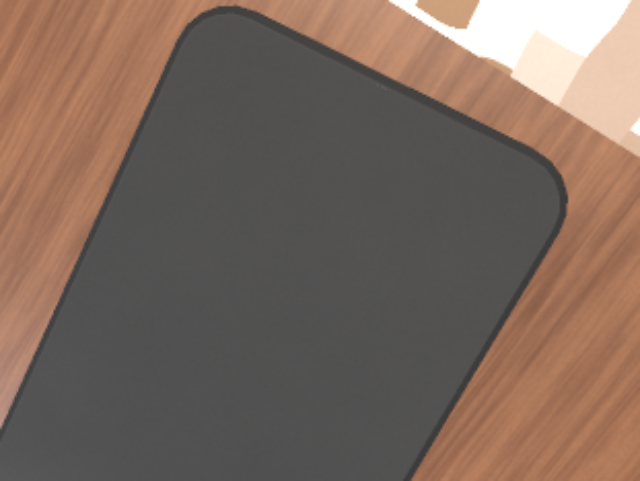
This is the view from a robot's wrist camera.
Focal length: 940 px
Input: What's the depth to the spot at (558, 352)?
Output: 18 cm
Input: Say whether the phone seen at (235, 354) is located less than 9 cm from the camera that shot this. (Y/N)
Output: N
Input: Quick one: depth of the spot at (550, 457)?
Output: 18 cm
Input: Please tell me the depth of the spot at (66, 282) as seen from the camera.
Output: 18 cm
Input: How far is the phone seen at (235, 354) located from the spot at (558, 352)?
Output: 6 cm
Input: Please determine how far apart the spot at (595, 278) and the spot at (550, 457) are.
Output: 4 cm
